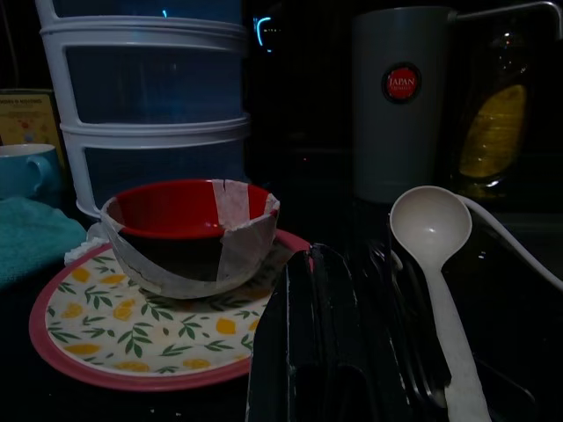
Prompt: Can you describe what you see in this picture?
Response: In a dimly lit scene, a red bowl with pale tape-like strips sits on a patterned plate, with a white ladle, a stack of drawers, a tall grey container and a bottle of yellow liquid around it.

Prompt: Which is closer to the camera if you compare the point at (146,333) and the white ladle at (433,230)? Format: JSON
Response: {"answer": "point at (146,333)"}

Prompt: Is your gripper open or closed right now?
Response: My gripper looks closed, with its two dark fingers close together.

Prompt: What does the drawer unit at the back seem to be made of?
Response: It seems to be made of plastic.

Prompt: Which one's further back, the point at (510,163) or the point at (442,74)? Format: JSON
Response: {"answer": "point at (510,163)"}

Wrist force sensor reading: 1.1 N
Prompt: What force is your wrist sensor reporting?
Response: My wrist sensor is reporting 1.1 N.

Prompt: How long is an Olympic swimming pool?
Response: 50 metres

